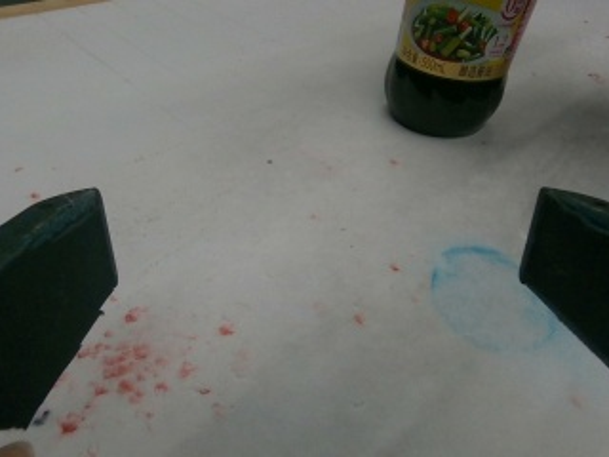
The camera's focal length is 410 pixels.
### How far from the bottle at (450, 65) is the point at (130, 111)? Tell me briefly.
Estimated: 176 millimeters.

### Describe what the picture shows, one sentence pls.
Two dark gripper fingers reach in from the sides over a white surface with red specks and a blue ring mark, with a dark labelled bottle standing near the top right.

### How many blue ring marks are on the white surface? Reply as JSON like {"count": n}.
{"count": 1}

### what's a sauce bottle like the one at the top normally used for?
It's used to store and pour sauce for cooking or seasoning food.

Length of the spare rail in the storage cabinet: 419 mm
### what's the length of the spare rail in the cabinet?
The spare rail is 419 mm long.

